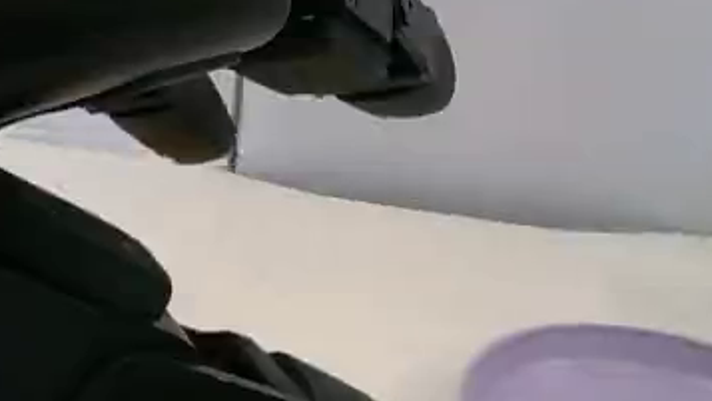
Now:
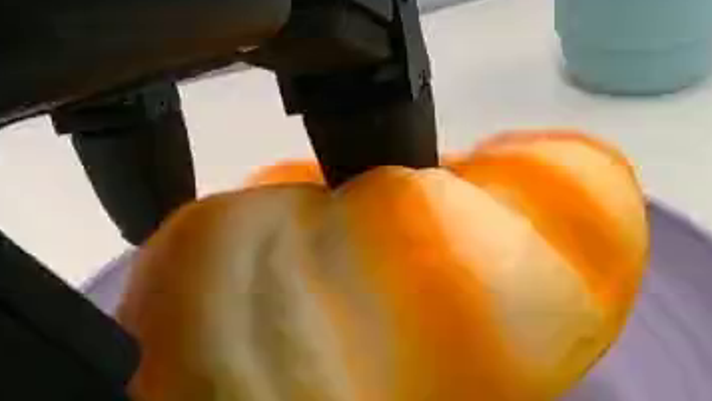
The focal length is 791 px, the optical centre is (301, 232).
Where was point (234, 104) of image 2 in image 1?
[523, 254]
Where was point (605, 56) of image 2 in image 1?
out of view
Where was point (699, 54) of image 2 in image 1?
out of view
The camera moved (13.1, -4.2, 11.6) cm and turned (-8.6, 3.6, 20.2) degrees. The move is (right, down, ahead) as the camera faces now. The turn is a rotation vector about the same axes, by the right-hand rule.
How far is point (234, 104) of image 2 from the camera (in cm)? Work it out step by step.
In image 1: (523, 254)
Lens distortion: small
Without the rotation = (523, 254) rotated by (8.6, -3.6, -20.2) degrees = (447, 68)
Shift in x = 447 - 234 = 213 px
Pixels from centre = 447 - 301 = 146 px
Depth = (focal length * move right - pixels from centre * move ahead) / shift = (791 * 13.1 - 146 * 11.6) / 213 = (10362.1 - 1693.6) / 213 = 8668.5 / 213 = 40.7 cm
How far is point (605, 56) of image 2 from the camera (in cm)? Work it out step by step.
In image 1: out of view, so can't triangulate
Depth: about 31.4 cm
